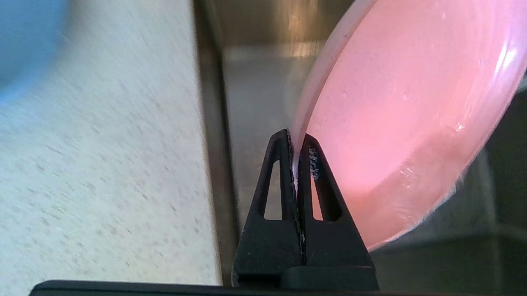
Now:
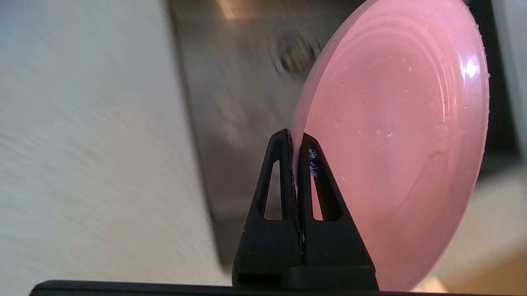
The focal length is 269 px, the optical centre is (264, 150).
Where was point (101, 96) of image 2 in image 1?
[152, 181]
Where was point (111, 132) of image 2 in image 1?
[155, 217]
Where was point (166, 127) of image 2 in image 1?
[207, 214]
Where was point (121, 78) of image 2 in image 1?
[171, 163]
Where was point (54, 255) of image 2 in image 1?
out of view
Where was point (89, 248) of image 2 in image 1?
out of view
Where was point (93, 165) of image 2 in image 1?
[136, 247]
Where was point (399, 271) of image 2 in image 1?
out of view
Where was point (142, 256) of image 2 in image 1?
out of view
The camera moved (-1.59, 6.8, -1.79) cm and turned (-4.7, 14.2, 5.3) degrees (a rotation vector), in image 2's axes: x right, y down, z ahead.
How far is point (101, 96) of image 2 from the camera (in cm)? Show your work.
In image 1: (152, 181)
Lens distortion: small
With the camera's turn undone = (152, 181) rotated by (4.7, -14.2, -5.3) degrees = (67, 177)
Shift in y = 177 - 96 = 81 px
Pixels from centre = 177 - 150 = 27 px
Depth = (focal length * move down - pixels from centre * move ahead) / shift = (269 * 6.8 - 27 * (-1.79)) / 81 = (1829.2 - (-48.33)) / 81 = 1877.53 / 81 = 23.2 cm
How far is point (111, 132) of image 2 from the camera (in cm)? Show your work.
In image 1: (155, 217)
Lens distortion: small
With the camera's turn undone = (155, 217) rotated by (4.7, -14.2, -5.3) degrees = (77, 216)
Shift in y = 216 - 132 = 84 px
Pixels from centre = 216 - 150 = 66 px
Depth = (focal length * move down - pixels from centre * move ahead) / shift = (269 * 6.8 - 66 * (-1.79)) / 84 = (1829.2 - (-118.14)) / 84 = 1947.34 / 84 = 23.2 cm
